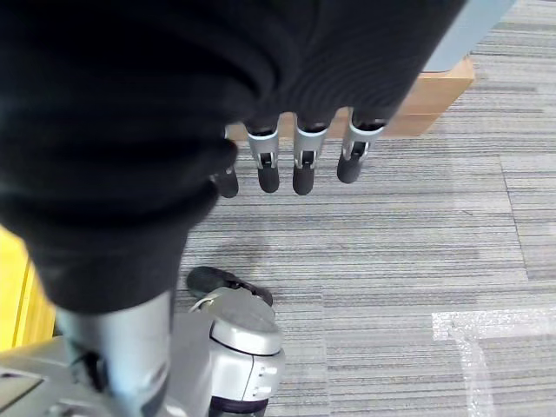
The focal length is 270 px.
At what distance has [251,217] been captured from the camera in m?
0.61

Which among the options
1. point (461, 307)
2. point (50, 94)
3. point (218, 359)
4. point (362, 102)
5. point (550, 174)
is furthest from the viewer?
point (550, 174)

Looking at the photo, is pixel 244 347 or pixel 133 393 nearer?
pixel 133 393

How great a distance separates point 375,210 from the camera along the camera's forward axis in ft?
2.07

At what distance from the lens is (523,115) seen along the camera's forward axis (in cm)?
71.3

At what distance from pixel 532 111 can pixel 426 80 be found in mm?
462

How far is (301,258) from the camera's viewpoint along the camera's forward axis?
1.949 feet

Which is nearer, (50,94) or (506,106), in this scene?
(50,94)

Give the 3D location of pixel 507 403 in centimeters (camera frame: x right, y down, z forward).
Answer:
(47.7, 35.6, 53.1)

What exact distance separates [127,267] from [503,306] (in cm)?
76.8

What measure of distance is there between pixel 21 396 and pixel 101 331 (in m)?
0.07

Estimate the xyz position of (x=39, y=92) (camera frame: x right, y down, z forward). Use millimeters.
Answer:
(-36, -21, 44)

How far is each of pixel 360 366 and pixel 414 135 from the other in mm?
550

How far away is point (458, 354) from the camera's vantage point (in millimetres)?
552

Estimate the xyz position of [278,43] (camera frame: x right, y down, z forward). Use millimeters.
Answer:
(3, -41, 63)

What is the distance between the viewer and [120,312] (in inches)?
2.66

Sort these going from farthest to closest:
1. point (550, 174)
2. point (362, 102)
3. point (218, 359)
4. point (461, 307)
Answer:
point (550, 174), point (461, 307), point (218, 359), point (362, 102)

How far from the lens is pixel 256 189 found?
2.060 feet

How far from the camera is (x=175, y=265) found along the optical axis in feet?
0.24

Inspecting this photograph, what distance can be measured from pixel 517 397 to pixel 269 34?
2.594 ft

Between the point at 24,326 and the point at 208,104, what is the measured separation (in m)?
0.49

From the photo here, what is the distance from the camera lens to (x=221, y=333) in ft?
0.79

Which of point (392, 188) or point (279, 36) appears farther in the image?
point (392, 188)
